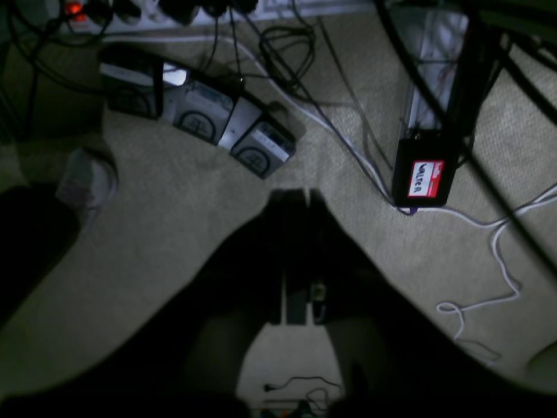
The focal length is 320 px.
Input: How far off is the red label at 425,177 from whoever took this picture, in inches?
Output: 21.0 in
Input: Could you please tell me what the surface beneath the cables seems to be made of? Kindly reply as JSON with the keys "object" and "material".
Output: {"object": "surface beneath the cables", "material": "fabric or carpet-like textile"}
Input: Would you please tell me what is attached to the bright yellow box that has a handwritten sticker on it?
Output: The box with the handwritten sticker is actually black rather than yellow, and there is a white cable running by its lower edge.
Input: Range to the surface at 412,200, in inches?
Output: 22.2 in
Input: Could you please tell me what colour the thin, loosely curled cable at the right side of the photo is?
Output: The thin, loosely curled cable on the right is white.
